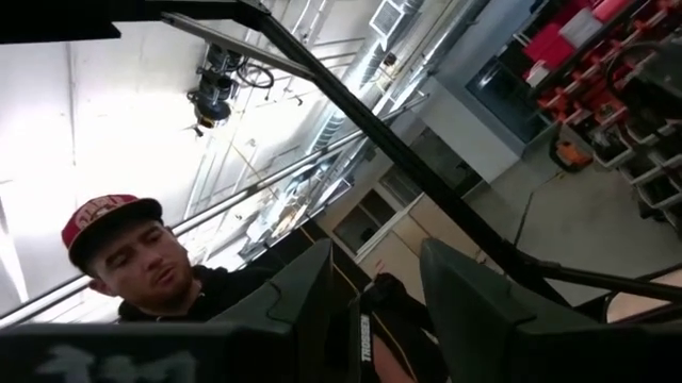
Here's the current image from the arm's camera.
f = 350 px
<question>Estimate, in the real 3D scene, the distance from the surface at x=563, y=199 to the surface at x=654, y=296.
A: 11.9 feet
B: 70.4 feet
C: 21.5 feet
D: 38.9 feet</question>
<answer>A</answer>
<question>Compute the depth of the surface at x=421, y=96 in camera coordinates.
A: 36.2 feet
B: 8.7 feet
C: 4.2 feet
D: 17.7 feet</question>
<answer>D</answer>
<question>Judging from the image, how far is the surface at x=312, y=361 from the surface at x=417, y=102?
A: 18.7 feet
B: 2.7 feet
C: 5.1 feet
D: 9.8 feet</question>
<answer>A</answer>
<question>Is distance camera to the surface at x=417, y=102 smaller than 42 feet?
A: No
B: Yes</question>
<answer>B</answer>
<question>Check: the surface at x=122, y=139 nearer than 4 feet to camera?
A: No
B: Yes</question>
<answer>A</answer>
